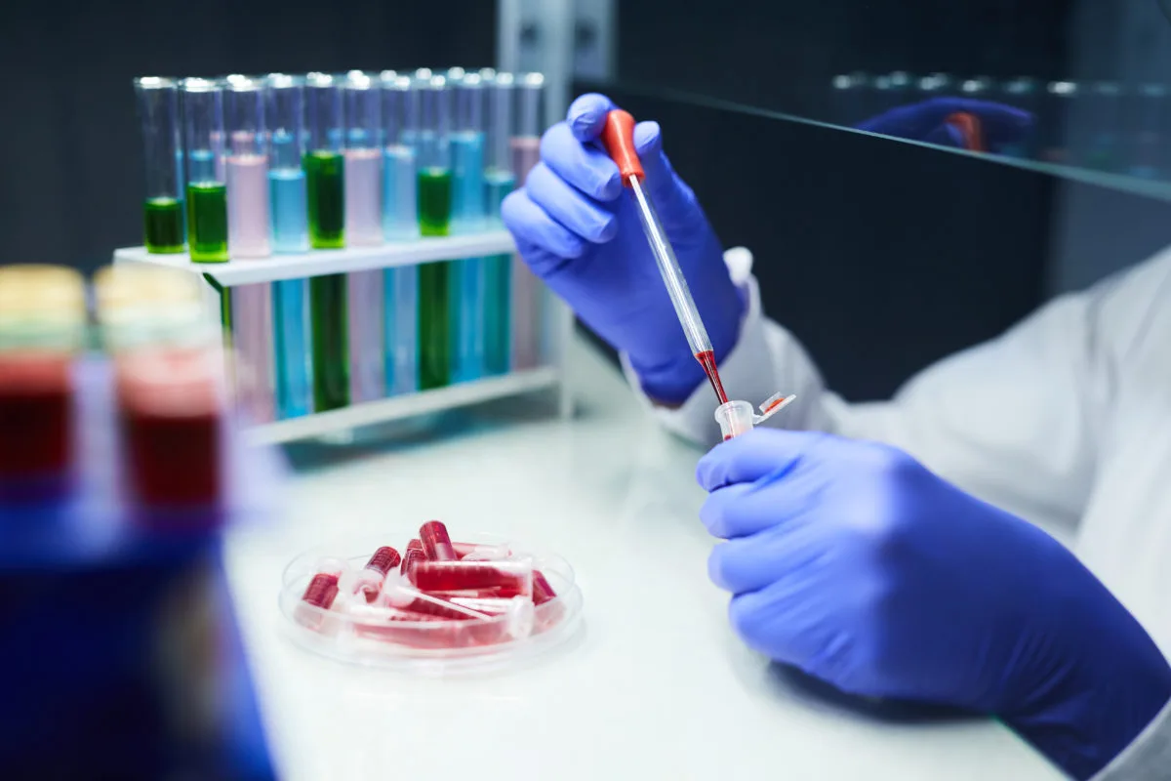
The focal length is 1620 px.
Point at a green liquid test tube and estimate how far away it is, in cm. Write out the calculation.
Position in the image: (434, 226)
Edge pixels: (432, 76), (437, 386)
Span in the image = √((437 − 432)² + (386 − 76)²) = 310 px
Real span ≈ 14.0 cm
Depth = focal length × real span / span in the image = 1620 × 14.0 / 310 = 73.2 cm
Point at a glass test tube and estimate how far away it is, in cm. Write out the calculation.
Position in the image: (288, 240)
Edge pixels: (283, 74), (293, 416)
Span in the image = √((293 − 283)² + (416 − 74)²) = 342 px
Real span ≈ 14.5 cm
Depth = focal length × real span / span in the image = 1620 × 14.5 / 342 = 68.7 cm
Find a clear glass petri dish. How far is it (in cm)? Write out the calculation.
Position in the image: (431, 634)
Edge pixels: (281, 610), (579, 622)
Span in the image = √((579 − 281)² + (622 − 610)²) = 298 px
Real span ≈ 10.2 cm
Depth = focal length × real span / span in the image = 1620 × 10.2 / 298 = 55.4 cm
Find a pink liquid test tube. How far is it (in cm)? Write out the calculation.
Position in the image: (520, 270)
Edge pixels: (525, 367), (527, 74)
Span in the image = √((527 − 525)² + (367 − 74)²) = 293 px
Real span ≈ 13.9 cm
Depth = focal length × real span / span in the image = 1620 × 13.9 / 293 = 76.9 cm
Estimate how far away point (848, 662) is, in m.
0.54
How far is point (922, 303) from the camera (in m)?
0.91
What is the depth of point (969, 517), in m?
0.55
